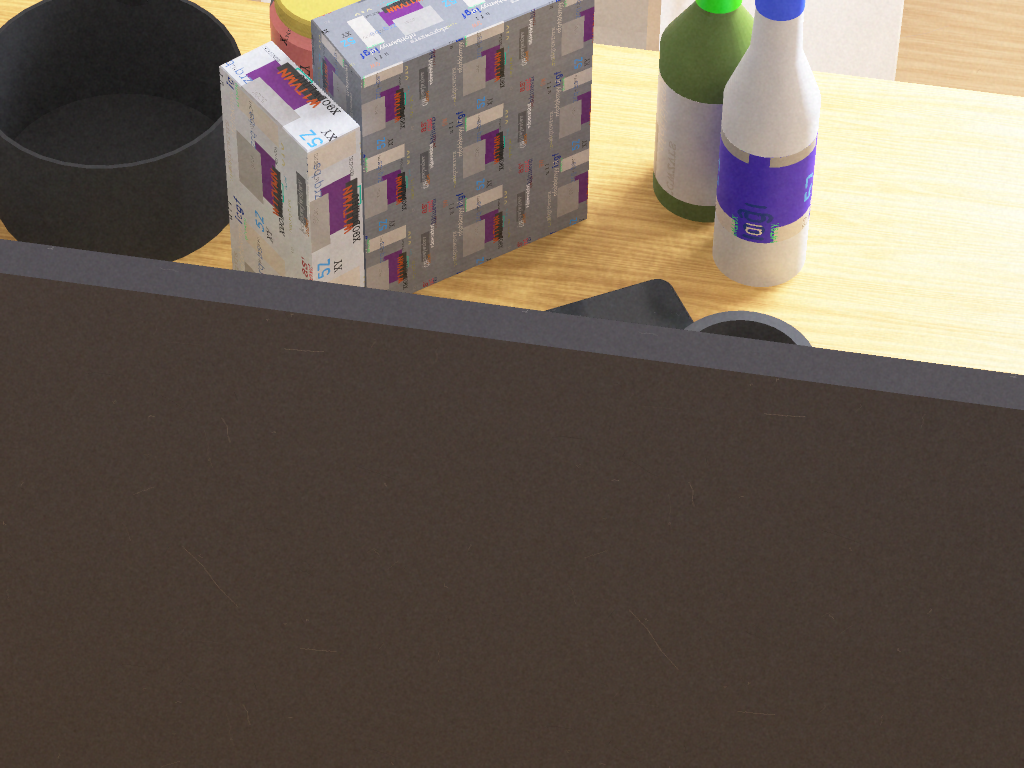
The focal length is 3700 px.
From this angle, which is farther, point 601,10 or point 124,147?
point 601,10

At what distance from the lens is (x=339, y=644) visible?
5.743 feet

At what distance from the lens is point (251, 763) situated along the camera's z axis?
1.834 m

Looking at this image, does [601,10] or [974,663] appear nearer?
[974,663]

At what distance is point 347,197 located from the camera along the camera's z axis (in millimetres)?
2230

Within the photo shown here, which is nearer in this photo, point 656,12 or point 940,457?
point 940,457

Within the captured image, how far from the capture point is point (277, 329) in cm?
159.4

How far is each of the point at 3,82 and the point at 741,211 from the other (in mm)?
488

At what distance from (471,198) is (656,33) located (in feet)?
2.794

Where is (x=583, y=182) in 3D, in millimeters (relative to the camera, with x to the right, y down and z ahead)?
(46, -129, 2369)

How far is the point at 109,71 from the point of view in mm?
2451

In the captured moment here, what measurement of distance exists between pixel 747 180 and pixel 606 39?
151.5 centimetres

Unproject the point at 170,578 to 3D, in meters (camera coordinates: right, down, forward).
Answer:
(-0.160, 0.091, 1.736)

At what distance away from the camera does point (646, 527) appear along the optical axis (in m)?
1.649

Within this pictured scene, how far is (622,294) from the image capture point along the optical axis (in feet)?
7.680

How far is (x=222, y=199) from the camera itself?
2368 millimetres

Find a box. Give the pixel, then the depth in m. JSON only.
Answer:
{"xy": [290, 172], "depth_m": 2.213}

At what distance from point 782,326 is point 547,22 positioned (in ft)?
0.771
